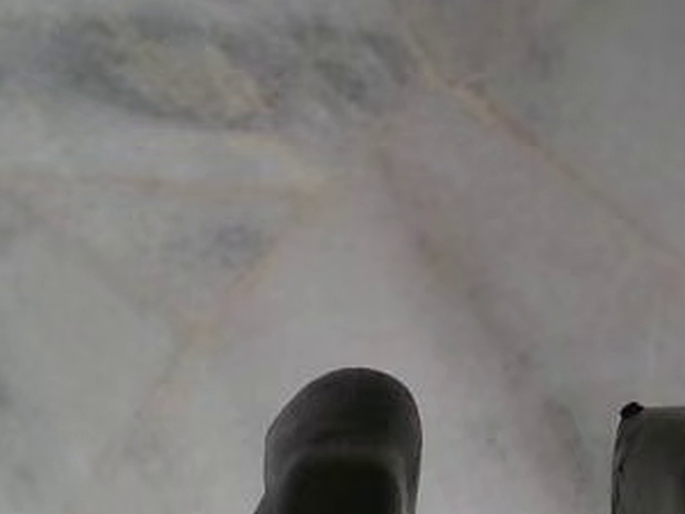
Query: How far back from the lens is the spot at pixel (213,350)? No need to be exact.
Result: 67cm
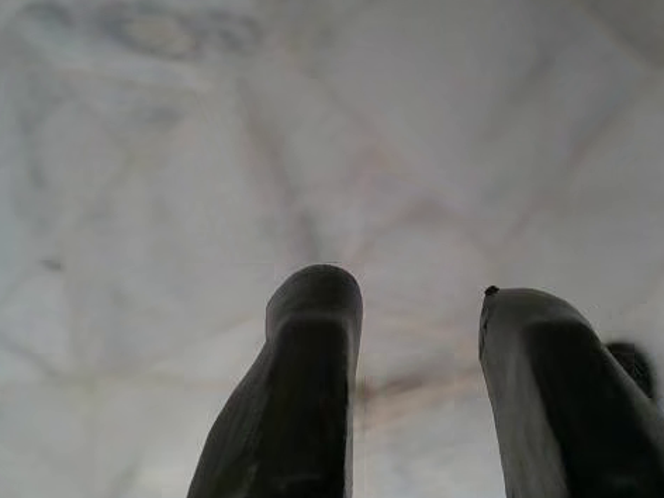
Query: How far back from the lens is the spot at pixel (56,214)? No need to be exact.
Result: 83cm
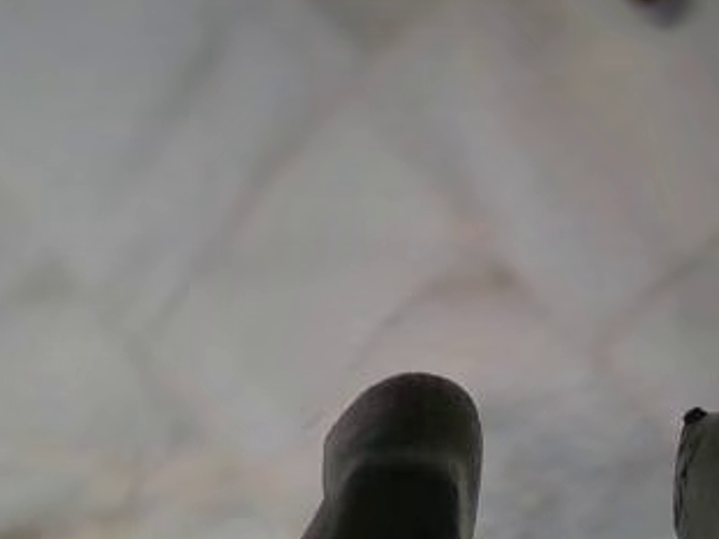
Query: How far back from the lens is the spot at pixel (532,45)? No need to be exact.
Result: 72cm
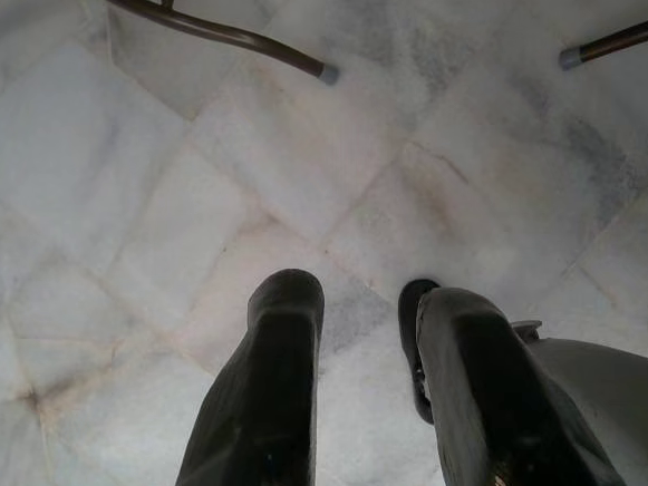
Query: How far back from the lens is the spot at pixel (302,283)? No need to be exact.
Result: 10cm
